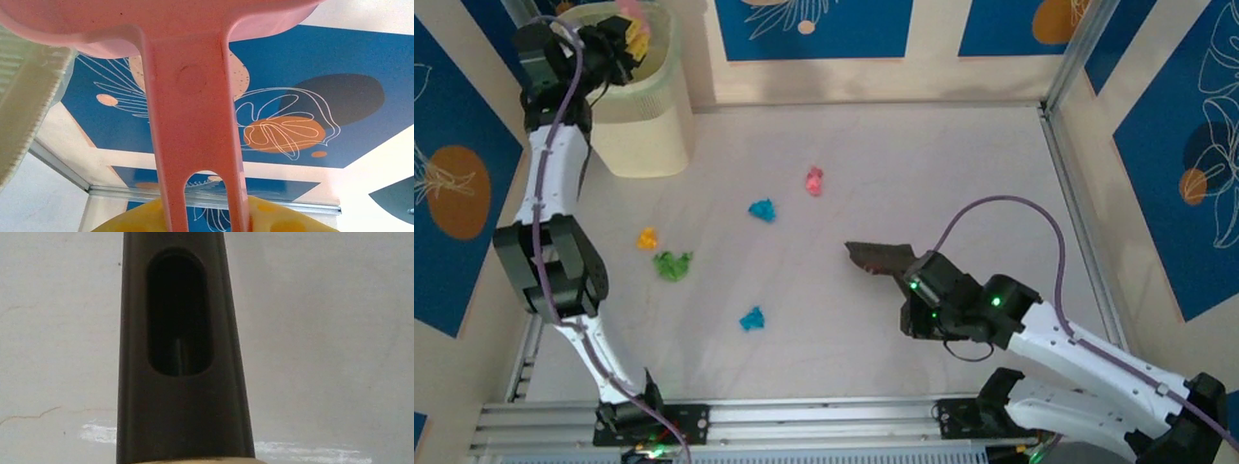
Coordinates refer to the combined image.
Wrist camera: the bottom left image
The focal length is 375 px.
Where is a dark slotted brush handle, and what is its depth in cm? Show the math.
Location: (179, 306)
Opposite edges: (122, 300), (231, 300)
Size in pixels = 231 - 122 = 109 px
Real size ≈ 2.4 cm
Depth = focal length * real size / size in pixels = 375 * 2.4 / 109 = 8.3 cm
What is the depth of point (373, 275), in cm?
16.7
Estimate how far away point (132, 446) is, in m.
0.066
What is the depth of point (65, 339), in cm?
21.4
